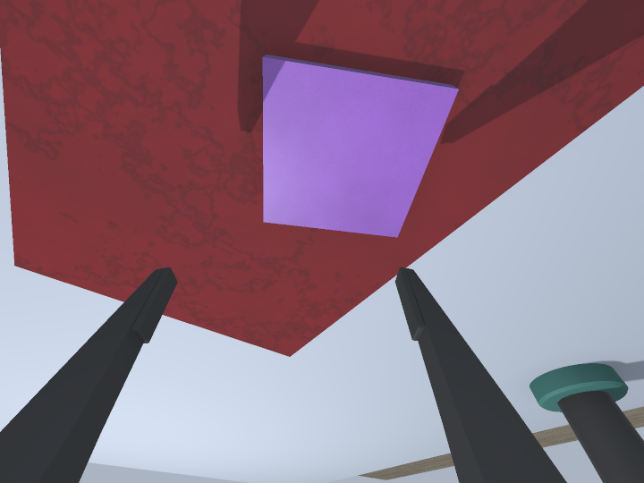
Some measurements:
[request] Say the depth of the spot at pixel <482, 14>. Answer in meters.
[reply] ~0.110m
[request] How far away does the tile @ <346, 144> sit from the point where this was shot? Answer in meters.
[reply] ~0.136m
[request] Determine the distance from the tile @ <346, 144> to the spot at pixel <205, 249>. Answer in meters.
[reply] ~0.127m
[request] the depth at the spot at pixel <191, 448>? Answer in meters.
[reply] ~0.570m
